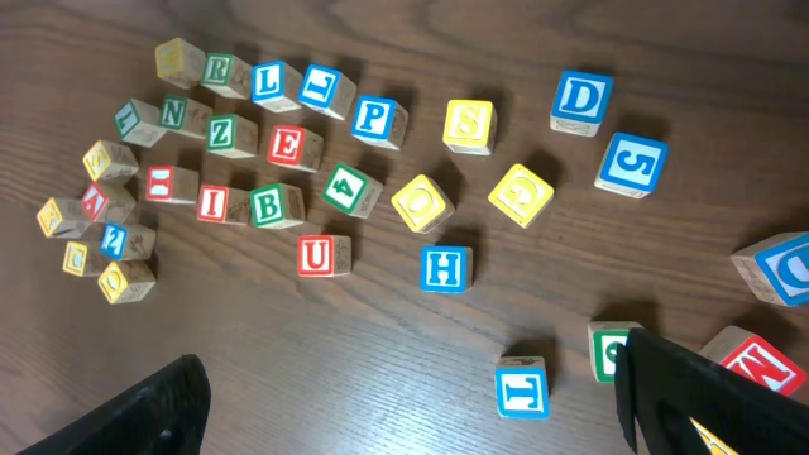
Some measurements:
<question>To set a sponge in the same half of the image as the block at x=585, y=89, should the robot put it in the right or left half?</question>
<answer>Right</answer>
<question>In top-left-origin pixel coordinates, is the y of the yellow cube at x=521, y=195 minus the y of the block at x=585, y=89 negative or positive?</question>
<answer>Positive</answer>
